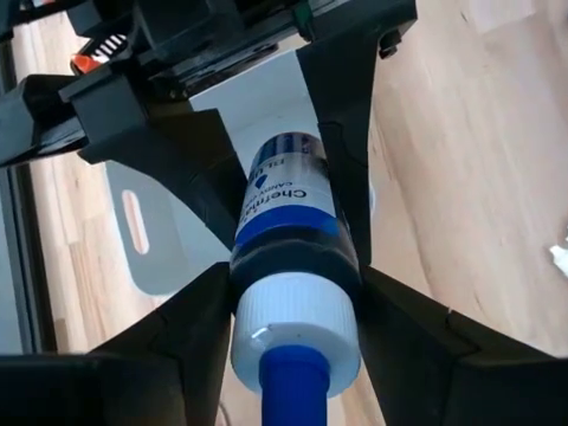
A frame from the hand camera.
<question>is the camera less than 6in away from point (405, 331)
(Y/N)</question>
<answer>Y.</answer>
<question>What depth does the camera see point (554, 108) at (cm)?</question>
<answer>30.0cm.</answer>
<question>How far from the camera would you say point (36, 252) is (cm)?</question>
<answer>40.9cm.</answer>
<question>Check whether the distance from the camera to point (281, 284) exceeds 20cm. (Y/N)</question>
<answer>N.</answer>
